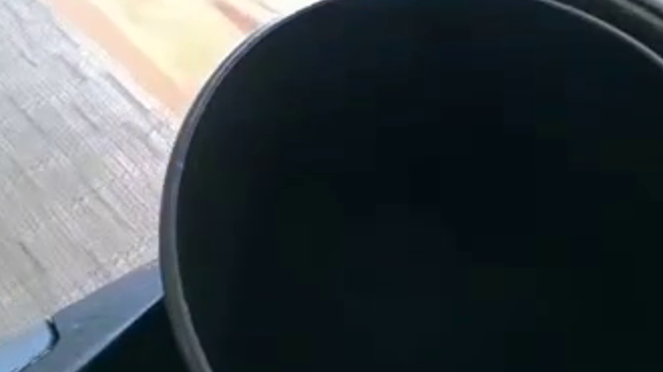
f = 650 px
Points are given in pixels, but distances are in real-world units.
What is the distance between the spot at pixel (495, 324) and the spot at pixel (31, 246), measured point to point? Answer in a sentence.
Answer:
The distance from the spot at pixel (495, 324) to the spot at pixel (31, 246) is 0.168 m.
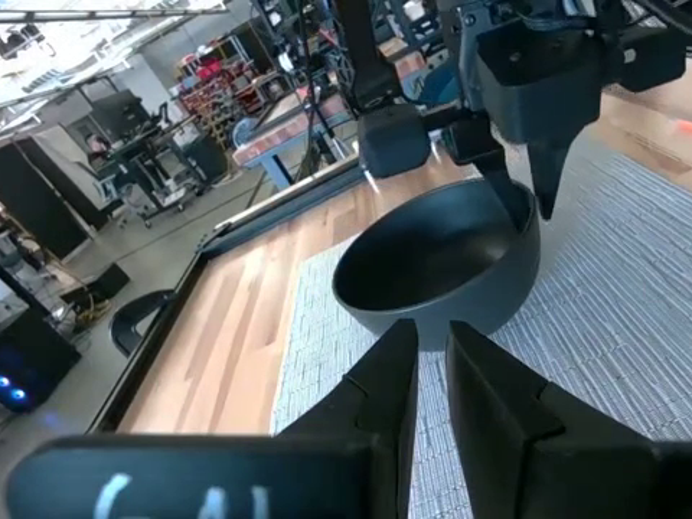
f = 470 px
What is the distance between the spot at pixel (103, 136) and the spot at pixel (121, 118), measured point to point? Answer in a sentence.
Answer:
The distance from the spot at pixel (103, 136) to the spot at pixel (121, 118) is 0.233 m.
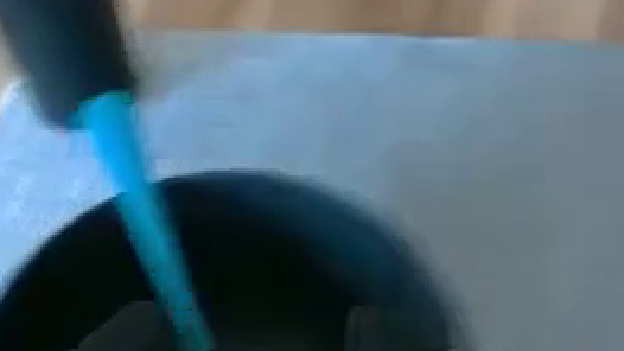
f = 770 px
What is the distance between the spot at pixel (1, 117) and the spot at pixel (447, 55), measured point to point? Answer in a sentence.
Answer:
The distance from the spot at pixel (1, 117) to the spot at pixel (447, 55) is 0.242 m.
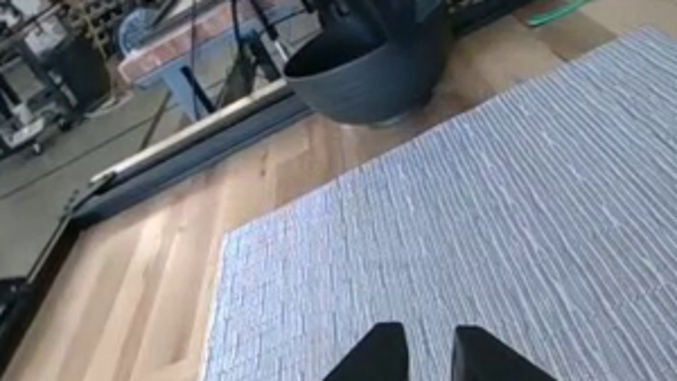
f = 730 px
What is the distance between the spot at pixel (601, 255) and the spot at pixel (393, 271), measured point to point? Answer in a sentence.
Answer:
The distance from the spot at pixel (601, 255) to the spot at pixel (393, 271) is 0.126 m.
